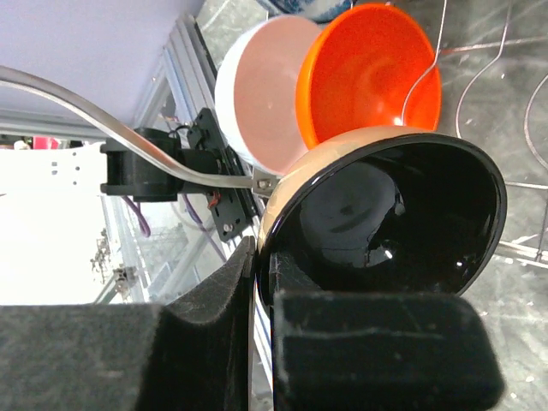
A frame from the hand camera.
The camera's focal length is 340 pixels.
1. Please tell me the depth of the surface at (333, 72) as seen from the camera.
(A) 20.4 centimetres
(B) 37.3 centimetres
A
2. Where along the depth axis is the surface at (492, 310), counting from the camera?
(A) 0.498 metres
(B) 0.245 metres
B
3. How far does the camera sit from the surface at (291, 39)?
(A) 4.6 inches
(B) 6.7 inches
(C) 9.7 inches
C
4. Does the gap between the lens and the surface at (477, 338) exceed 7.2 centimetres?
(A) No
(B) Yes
A
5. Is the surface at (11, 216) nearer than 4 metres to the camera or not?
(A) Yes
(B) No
A
